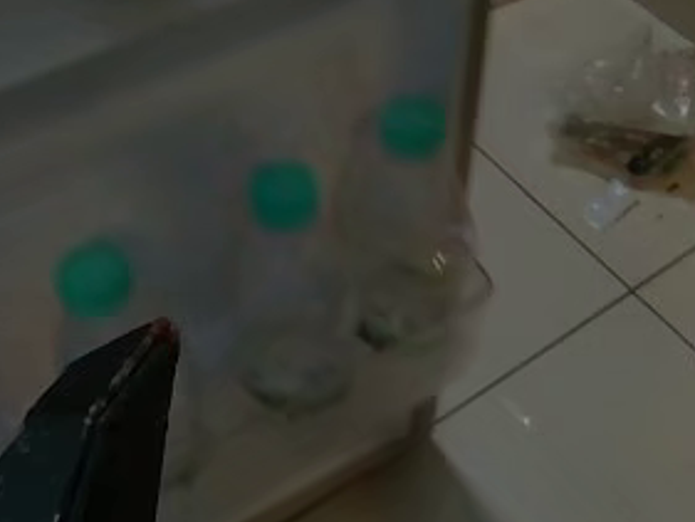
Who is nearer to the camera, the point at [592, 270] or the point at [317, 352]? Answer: point at [317, 352]
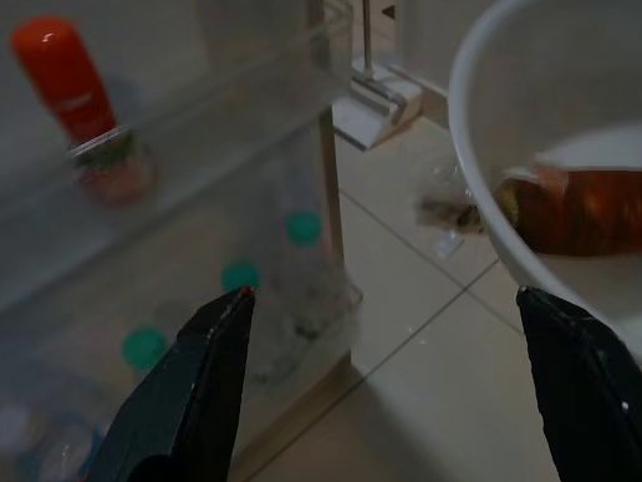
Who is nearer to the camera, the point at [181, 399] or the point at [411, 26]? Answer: point at [181, 399]
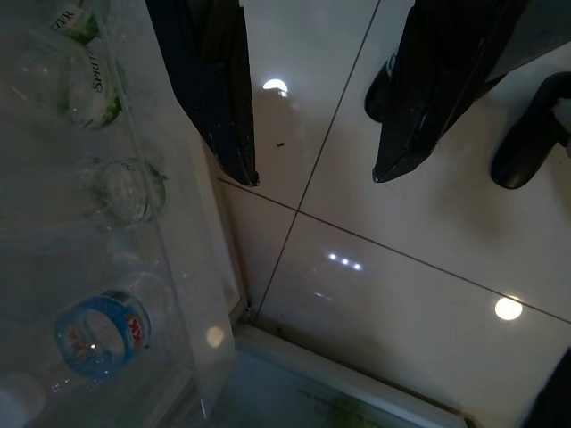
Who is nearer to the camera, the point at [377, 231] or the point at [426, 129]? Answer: point at [426, 129]
